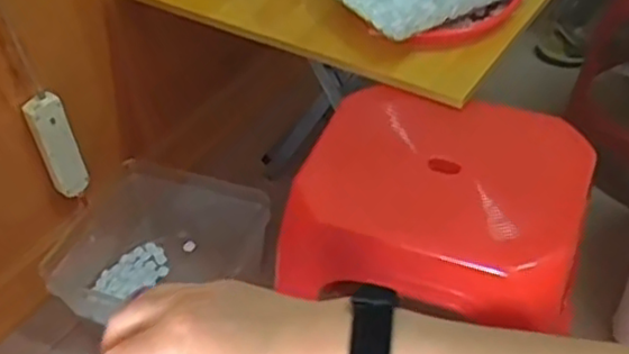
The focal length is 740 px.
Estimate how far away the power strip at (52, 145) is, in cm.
122.9
